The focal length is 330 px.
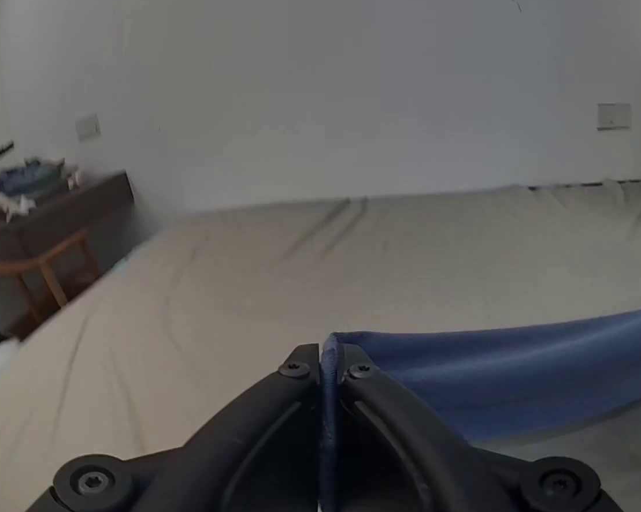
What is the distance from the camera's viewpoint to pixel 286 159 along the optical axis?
44.17 inches

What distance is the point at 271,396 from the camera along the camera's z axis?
0.274 feet

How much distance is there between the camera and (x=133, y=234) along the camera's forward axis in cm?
144.0

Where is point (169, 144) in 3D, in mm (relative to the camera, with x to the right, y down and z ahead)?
(-606, -427, 1169)

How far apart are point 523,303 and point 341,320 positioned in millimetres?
342

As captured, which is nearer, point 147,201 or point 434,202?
point 434,202

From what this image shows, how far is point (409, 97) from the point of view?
94.1 cm

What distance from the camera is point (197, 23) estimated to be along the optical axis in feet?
2.989

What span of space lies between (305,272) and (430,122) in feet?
2.107

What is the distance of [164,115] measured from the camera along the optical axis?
3.638 ft

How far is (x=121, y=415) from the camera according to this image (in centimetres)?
44.3

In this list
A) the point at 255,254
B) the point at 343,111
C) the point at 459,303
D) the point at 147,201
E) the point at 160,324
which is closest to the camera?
the point at 459,303

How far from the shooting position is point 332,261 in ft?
2.618

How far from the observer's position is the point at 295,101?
1.012 meters

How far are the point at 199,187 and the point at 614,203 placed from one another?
1.503m

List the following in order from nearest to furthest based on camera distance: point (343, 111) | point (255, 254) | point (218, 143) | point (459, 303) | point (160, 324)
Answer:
point (459, 303) < point (160, 324) < point (255, 254) < point (343, 111) < point (218, 143)

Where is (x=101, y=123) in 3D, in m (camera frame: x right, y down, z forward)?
(-0.985, -0.551, 1.172)

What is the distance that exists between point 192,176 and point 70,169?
0.636m

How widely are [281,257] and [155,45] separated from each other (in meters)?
0.955

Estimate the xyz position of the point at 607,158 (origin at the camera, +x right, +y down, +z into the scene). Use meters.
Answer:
(1.071, -0.316, 0.878)

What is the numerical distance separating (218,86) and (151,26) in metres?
0.396

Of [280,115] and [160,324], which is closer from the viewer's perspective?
[160,324]

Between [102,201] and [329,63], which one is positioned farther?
[102,201]
